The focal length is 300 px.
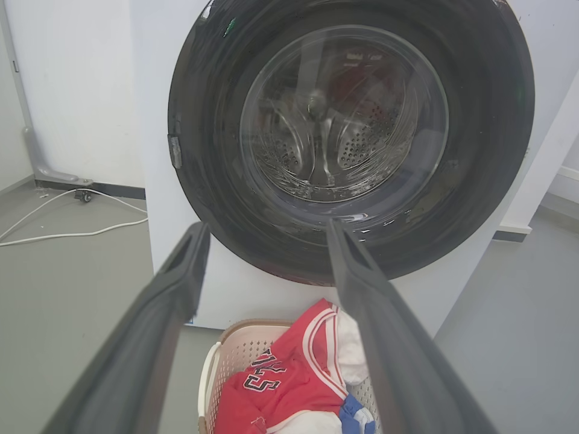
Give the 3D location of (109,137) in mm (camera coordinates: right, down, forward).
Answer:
(-659, -290, 1041)

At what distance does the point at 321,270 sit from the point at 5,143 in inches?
45.37

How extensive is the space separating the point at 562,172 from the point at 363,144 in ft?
5.17

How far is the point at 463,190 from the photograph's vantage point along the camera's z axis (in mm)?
439

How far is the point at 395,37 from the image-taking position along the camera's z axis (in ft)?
1.19

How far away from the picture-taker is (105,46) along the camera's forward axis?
2.911ft

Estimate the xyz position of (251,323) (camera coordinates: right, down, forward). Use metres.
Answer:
(-0.071, 0.195, 0.543)

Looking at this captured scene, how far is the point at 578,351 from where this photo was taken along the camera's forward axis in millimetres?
768

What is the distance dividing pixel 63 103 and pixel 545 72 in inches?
51.29

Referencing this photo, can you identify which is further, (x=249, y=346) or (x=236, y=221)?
(x=249, y=346)

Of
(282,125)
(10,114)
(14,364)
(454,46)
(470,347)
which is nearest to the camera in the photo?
(454,46)

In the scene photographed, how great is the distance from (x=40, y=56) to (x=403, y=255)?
4.071 ft

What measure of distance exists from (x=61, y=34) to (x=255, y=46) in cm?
92.0

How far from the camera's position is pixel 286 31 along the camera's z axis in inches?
14.24

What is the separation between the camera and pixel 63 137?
1040mm

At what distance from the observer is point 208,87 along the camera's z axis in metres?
0.38

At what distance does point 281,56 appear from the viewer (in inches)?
15.43

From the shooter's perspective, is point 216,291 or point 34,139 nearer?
point 216,291

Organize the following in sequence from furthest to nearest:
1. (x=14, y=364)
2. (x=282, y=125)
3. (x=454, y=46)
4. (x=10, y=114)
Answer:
(x=10, y=114)
(x=14, y=364)
(x=282, y=125)
(x=454, y=46)

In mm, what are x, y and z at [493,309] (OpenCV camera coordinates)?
(602, 274, 874)

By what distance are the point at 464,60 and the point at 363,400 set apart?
585 mm

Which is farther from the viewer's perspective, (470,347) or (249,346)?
(470,347)

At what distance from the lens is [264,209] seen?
48.9 centimetres
